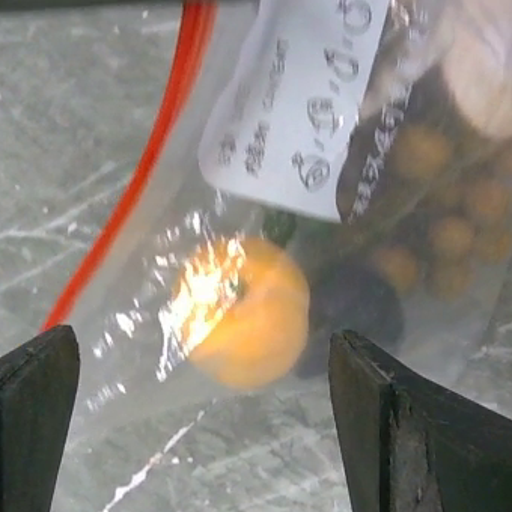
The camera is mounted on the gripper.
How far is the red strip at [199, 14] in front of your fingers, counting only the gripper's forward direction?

About 7.8 centimeters

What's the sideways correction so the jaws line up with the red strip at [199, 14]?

Left: 0.4 centimeters

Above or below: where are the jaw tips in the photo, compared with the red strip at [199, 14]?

Below

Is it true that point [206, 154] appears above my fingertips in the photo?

Yes

